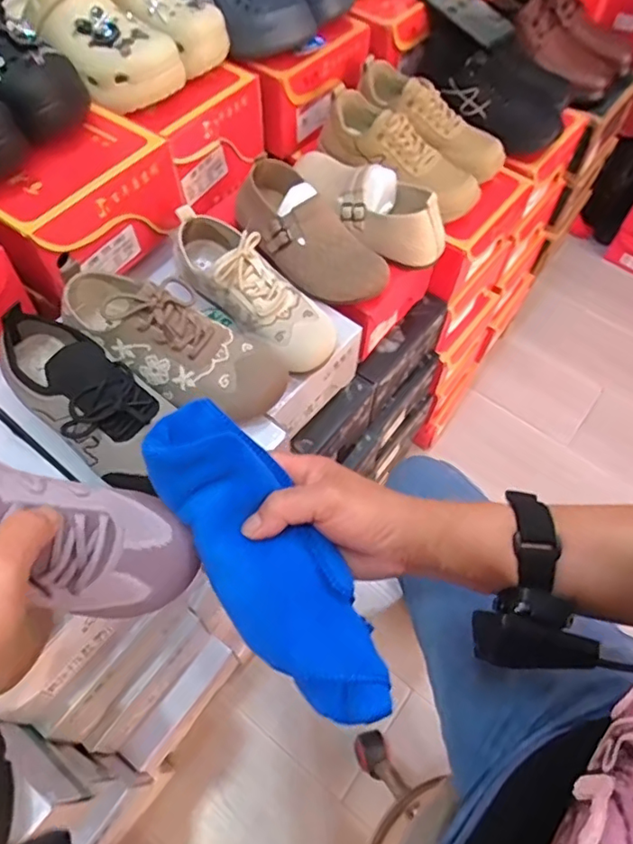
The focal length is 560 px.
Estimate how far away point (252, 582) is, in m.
0.331
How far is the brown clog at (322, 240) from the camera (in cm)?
66.4
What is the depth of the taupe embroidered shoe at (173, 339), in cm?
51.9
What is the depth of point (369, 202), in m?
0.667
